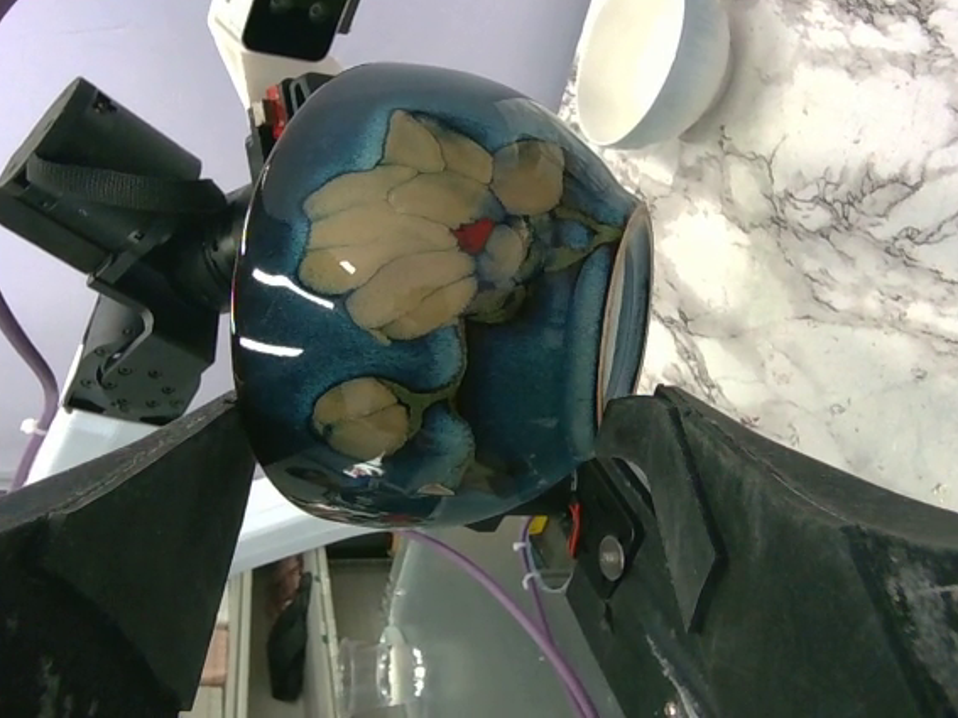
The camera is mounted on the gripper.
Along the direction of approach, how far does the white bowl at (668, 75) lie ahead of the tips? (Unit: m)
0.263 meters
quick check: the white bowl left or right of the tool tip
right
